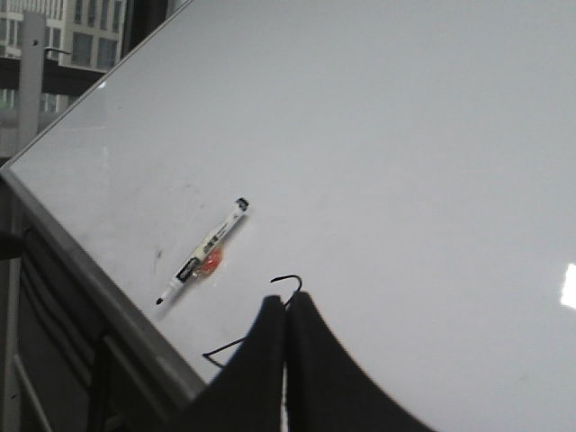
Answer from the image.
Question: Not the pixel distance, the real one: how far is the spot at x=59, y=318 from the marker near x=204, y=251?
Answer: 43.8 centimetres

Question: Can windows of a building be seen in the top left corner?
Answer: Yes, a building with windows is visible there.

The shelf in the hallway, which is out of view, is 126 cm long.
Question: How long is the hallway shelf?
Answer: The hallway shelf is 126 cm long.

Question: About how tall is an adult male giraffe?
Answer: About 5 to 5.5 metres

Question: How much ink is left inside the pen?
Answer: The photo doesn't show how much ink the pen has left.

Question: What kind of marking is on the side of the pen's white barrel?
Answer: Dark printed lettering

